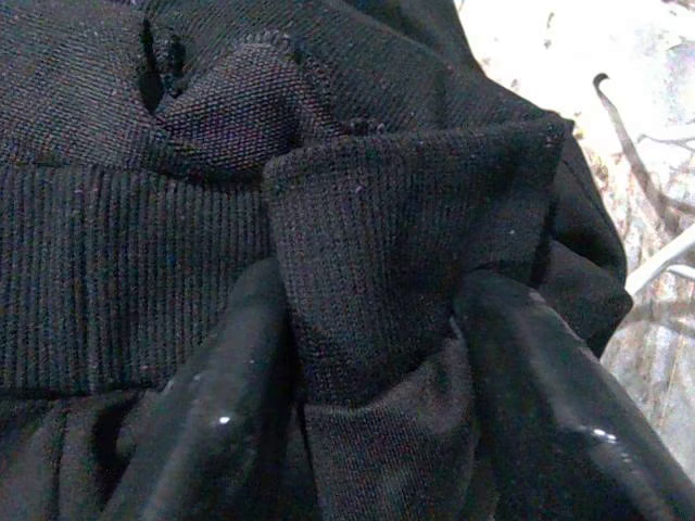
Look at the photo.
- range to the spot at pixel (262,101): 8.6 centimetres.
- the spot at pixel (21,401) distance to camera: 8.6 centimetres.
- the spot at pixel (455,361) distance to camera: 8.7 centimetres.
